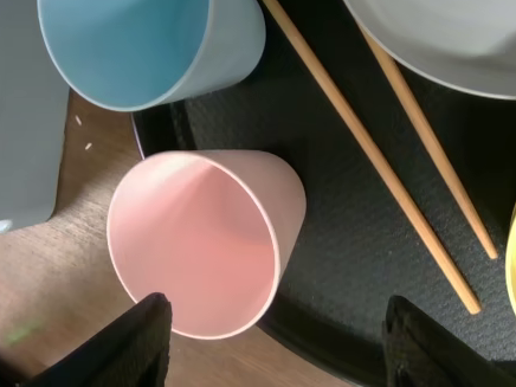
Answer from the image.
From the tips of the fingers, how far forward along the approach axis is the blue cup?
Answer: 12.9 cm
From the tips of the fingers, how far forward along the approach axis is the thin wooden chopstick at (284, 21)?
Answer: 14.2 cm
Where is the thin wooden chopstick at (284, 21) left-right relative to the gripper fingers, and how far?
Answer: 0.4 cm to the right
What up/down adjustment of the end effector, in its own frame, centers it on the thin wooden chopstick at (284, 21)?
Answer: 6.0 cm up
